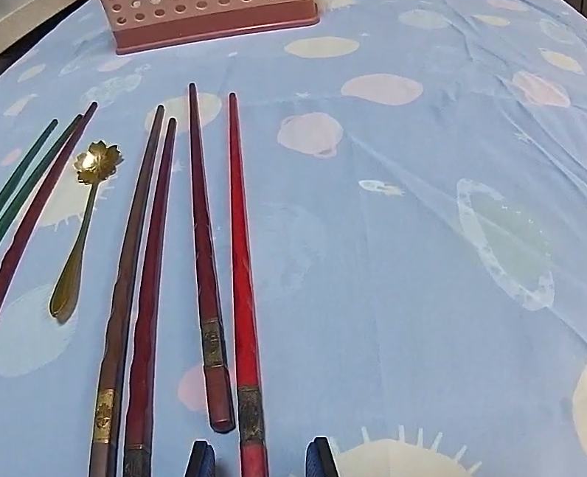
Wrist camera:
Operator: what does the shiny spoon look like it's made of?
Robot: metal
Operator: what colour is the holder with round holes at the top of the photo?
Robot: it's pink.
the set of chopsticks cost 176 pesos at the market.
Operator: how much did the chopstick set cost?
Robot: it cost 176 pesos.
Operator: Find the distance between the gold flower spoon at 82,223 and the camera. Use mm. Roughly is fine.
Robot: Around 213 mm.
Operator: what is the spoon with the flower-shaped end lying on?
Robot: a patterned tablecloth
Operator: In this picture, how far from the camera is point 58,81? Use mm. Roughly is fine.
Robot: Close to 364 mm.
